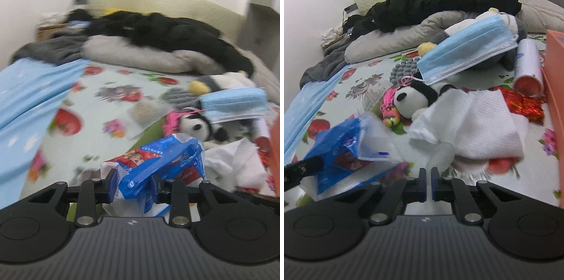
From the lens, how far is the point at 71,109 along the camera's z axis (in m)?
0.324

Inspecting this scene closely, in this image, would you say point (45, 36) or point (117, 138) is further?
point (45, 36)

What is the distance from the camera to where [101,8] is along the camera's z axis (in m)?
1.286

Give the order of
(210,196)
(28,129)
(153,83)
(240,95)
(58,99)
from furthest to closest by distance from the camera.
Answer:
1. (153,83)
2. (58,99)
3. (240,95)
4. (28,129)
5. (210,196)

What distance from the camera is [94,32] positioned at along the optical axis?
0.693m

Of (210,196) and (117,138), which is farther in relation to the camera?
(117,138)

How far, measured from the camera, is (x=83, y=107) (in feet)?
1.138

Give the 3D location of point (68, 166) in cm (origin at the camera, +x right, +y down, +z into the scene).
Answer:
(-11.6, 4.4, 24.2)

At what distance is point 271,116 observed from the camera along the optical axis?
51.2 cm

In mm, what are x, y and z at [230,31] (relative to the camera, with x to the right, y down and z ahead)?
(1119, -1307, 1390)

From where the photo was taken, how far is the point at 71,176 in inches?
9.16

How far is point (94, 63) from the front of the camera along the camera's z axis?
0.529 meters

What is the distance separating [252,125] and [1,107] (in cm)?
69.7

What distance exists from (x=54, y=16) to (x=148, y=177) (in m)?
1.818

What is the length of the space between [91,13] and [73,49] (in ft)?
4.255

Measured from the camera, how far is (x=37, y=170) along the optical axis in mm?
196

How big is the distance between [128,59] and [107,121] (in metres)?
0.324

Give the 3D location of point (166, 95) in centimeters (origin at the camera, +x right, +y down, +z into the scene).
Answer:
(6.4, -10.4, 36.5)

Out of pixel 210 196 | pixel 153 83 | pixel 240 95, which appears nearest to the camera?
pixel 210 196

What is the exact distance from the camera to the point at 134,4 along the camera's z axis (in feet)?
4.169

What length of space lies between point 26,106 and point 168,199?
38.1 cm

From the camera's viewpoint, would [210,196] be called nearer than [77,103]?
Yes

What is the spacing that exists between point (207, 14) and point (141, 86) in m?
1.706
